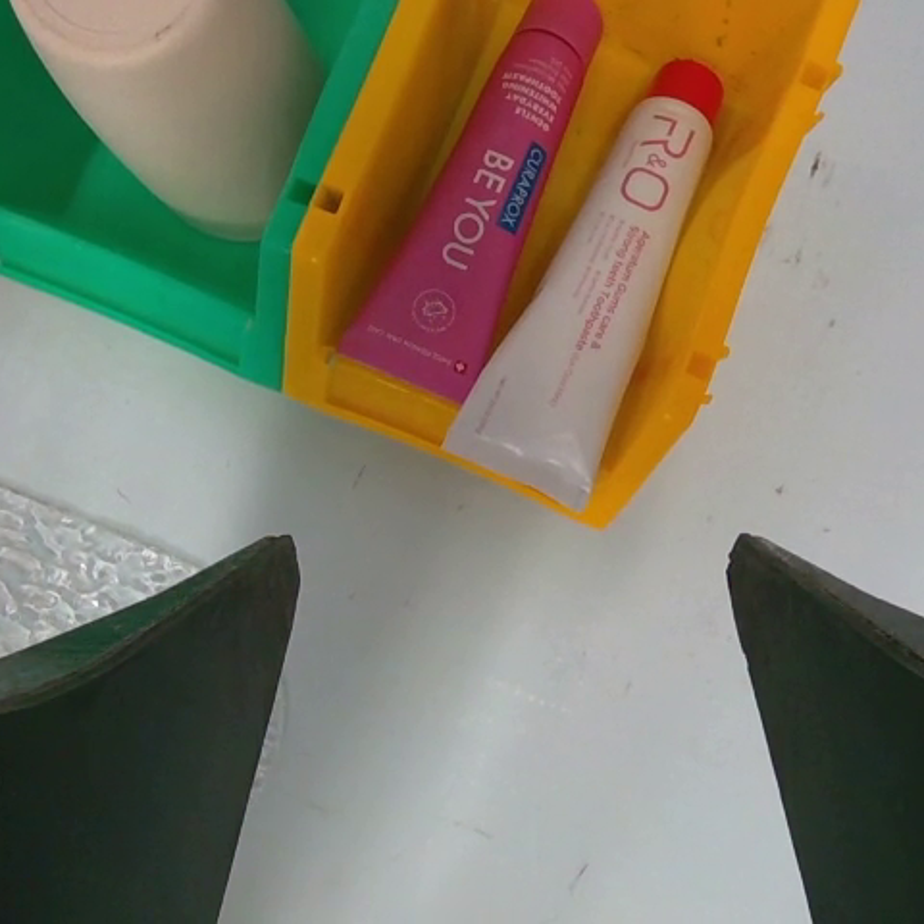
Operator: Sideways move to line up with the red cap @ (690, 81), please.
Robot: Right: 61 millimeters
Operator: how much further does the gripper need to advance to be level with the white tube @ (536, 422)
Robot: Approximately 77 millimeters
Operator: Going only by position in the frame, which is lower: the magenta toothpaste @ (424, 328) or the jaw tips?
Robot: The jaw tips
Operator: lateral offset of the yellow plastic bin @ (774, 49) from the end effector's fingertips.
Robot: Right: 83 millimeters
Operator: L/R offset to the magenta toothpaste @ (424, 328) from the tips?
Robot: Left: 28 millimeters
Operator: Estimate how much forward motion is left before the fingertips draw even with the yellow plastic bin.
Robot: Approximately 171 millimeters
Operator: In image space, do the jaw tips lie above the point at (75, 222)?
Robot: No
